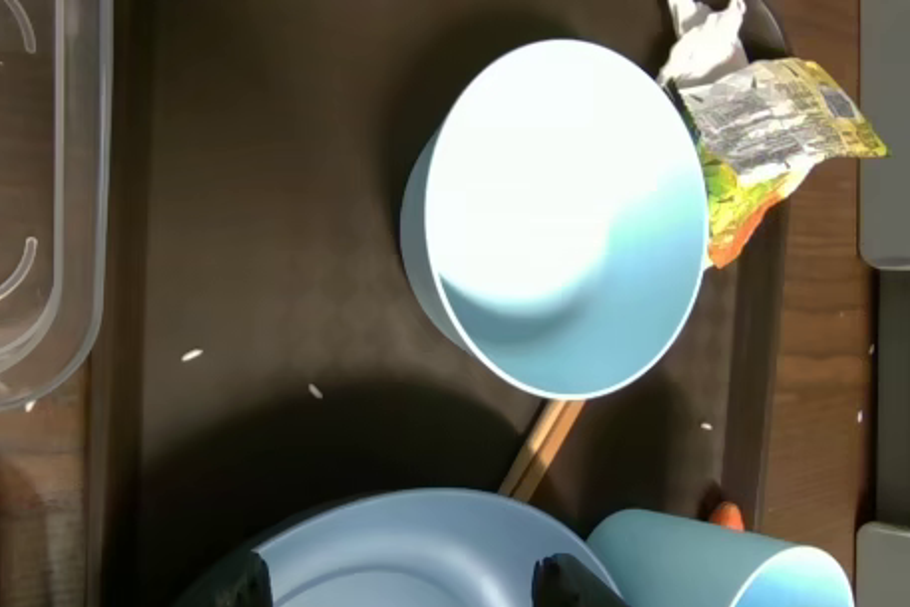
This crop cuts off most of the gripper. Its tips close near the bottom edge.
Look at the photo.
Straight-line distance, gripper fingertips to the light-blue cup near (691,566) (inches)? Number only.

7.3

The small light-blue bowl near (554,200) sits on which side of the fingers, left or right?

right

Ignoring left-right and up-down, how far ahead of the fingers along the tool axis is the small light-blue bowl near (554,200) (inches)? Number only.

7.6

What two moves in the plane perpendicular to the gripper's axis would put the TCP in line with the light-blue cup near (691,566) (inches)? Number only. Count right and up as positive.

(+4.2, -4.0)

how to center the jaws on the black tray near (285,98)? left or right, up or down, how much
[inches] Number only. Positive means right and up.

(-1.6, +2.2)

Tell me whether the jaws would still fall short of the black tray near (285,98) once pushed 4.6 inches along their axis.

yes

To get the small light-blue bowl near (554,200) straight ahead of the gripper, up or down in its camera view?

up

